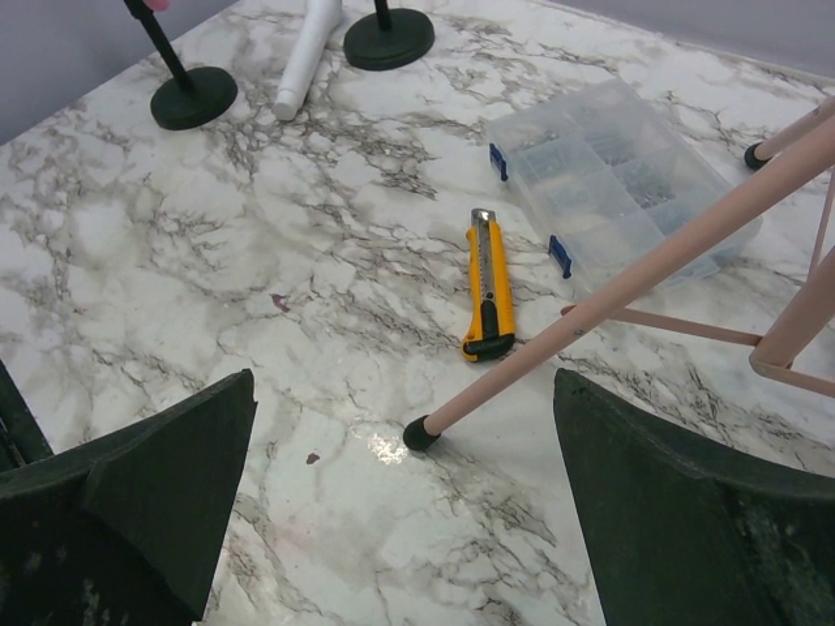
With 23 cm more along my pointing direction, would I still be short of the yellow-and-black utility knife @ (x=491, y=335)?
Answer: No.
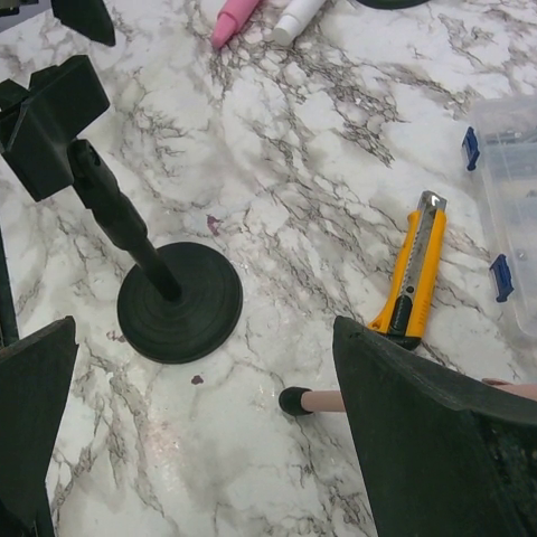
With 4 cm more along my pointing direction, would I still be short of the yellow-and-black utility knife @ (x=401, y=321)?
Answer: Yes.
